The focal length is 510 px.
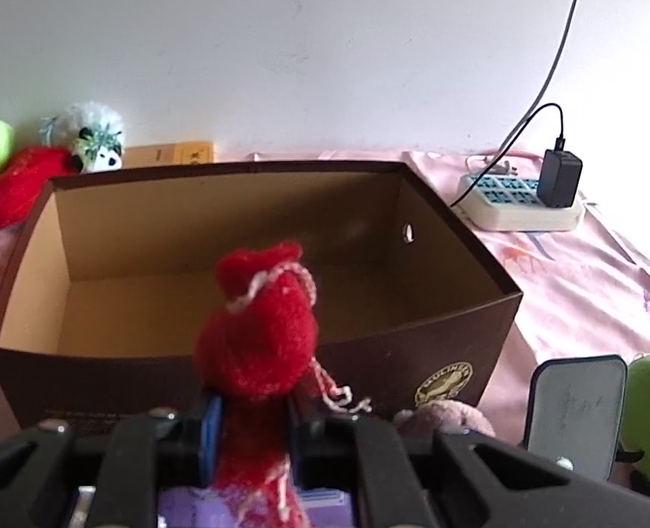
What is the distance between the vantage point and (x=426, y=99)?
0.718m

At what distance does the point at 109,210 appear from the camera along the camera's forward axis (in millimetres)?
395

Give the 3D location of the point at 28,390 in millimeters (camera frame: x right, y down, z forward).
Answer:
(-157, 69, 229)

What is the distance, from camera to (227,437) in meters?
0.120

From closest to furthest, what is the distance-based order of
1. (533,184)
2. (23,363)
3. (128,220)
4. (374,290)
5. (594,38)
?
1. (23,363)
2. (128,220)
3. (374,290)
4. (533,184)
5. (594,38)

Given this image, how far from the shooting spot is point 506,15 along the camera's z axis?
0.661 meters

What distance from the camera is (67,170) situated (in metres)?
0.539

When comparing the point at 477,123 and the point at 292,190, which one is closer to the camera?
the point at 292,190

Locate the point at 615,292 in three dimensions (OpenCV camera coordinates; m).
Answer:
(0.333, 0.031, 0.505)

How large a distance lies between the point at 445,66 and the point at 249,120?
0.301m

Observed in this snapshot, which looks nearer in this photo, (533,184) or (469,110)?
(533,184)

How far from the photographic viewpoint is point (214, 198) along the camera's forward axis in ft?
1.377

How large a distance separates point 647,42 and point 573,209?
46.3cm

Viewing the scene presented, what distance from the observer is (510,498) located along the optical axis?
68 millimetres

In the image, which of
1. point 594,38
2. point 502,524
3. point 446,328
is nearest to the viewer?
point 502,524

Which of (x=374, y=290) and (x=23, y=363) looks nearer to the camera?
(x=23, y=363)

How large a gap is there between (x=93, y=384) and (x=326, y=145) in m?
0.562

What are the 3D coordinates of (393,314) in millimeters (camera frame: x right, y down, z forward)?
(61, 44, 439)

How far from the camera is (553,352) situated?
0.411 m

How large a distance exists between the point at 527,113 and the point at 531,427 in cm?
66.5

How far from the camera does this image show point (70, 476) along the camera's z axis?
0.249 ft

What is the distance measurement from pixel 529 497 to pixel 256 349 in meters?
0.074

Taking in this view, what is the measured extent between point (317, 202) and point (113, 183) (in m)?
0.180
